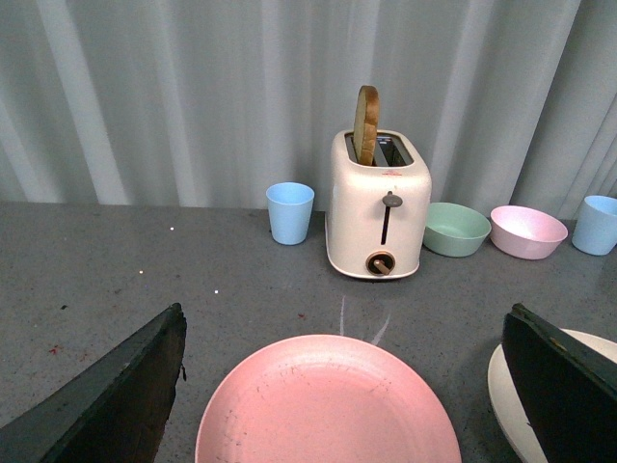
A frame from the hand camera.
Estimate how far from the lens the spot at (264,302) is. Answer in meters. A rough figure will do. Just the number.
0.52

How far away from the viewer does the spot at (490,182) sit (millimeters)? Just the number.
687

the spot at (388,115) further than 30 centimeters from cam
Yep

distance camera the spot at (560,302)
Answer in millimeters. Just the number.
536

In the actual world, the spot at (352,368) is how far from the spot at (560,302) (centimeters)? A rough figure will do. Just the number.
33

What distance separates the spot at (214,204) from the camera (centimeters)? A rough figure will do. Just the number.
76

